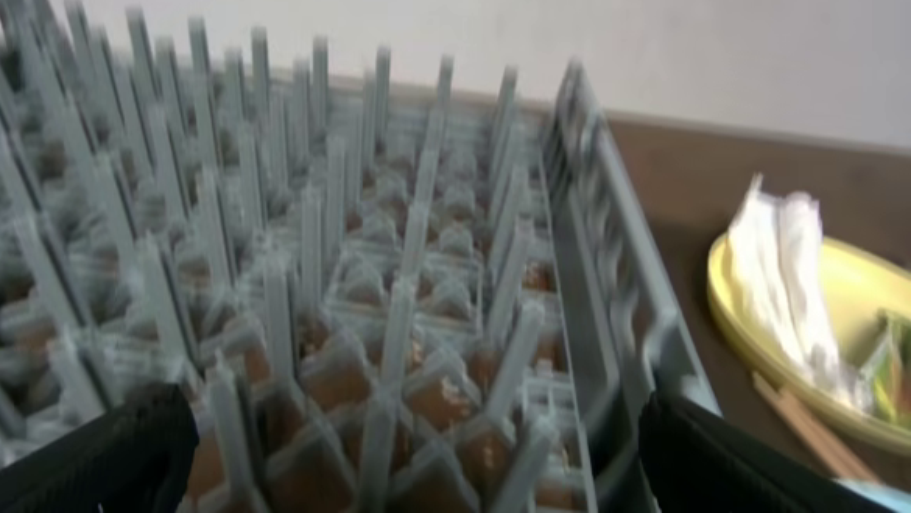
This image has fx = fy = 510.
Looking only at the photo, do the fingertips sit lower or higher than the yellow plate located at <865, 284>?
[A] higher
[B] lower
B
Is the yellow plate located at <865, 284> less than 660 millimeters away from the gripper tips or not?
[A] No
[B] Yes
B
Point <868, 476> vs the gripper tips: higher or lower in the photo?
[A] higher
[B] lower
B
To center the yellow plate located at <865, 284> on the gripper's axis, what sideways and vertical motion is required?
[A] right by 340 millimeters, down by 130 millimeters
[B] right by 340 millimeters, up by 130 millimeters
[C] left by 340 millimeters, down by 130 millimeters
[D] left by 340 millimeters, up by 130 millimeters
A
